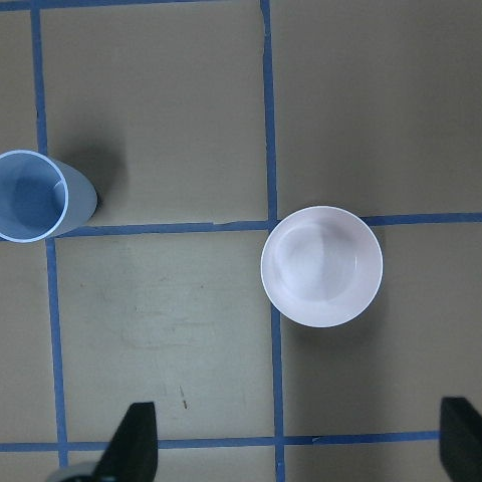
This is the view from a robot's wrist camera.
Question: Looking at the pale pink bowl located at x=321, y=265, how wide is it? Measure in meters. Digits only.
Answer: 0.121

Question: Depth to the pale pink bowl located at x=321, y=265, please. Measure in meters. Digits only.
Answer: 0.495

